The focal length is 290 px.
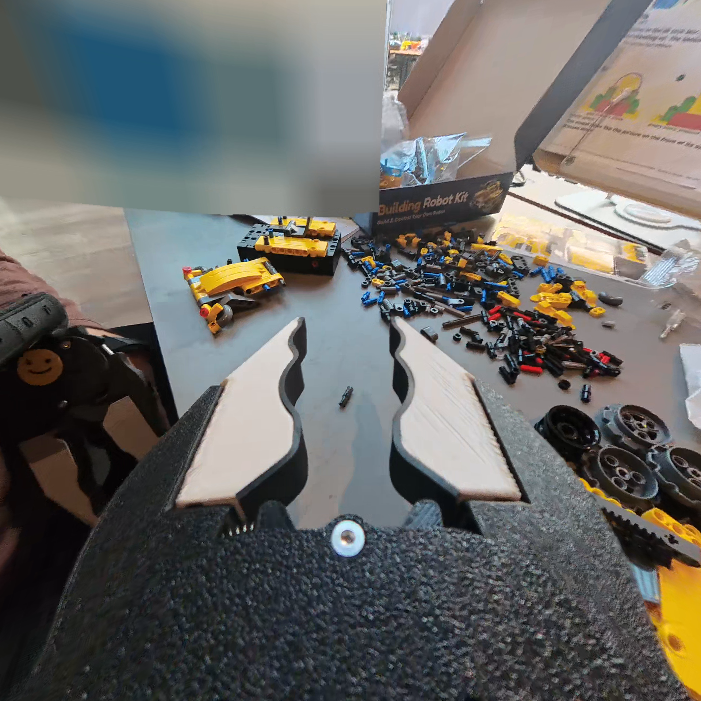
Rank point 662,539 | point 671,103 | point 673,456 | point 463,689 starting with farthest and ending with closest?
point 671,103
point 673,456
point 662,539
point 463,689

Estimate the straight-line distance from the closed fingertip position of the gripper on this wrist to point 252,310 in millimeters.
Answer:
158

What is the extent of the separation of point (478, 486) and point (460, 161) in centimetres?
56.8

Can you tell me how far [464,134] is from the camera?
45.6 cm

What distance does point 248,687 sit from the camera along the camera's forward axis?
0.037 metres

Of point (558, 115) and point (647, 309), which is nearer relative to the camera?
point (647, 309)

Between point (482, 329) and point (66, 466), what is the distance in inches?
13.77

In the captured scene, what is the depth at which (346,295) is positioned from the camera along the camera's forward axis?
30.3 cm

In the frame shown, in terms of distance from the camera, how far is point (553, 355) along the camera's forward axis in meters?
0.247

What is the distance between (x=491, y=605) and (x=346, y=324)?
9.33 inches

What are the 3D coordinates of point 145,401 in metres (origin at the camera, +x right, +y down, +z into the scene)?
(-0.158, 0.040, 0.227)

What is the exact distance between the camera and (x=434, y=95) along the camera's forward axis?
564mm

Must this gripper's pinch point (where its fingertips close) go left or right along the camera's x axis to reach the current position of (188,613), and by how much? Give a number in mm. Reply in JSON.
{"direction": "left", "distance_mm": 23}

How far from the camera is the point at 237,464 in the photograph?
0.224ft

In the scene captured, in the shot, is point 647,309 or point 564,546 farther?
point 647,309

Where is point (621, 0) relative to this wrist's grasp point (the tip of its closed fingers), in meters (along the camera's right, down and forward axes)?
(0.297, -0.368, 0.169)

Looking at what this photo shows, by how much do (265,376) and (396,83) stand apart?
4935mm

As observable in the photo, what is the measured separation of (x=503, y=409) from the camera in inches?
3.36

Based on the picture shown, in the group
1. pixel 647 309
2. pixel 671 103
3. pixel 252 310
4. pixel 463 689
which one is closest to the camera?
pixel 463 689

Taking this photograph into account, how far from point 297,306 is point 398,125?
17.73 inches

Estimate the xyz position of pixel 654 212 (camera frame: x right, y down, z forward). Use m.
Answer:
(0.478, -0.217, 0.462)

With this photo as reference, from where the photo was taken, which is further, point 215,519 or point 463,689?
point 215,519

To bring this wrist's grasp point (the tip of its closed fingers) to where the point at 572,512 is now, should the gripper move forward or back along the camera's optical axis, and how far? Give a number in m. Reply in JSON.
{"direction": "back", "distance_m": 0.093}

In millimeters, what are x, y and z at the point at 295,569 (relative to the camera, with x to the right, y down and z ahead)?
(-9, 35, 48)

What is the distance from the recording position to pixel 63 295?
1.361 meters

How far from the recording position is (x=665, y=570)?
0.138 metres

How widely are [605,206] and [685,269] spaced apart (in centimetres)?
28.7
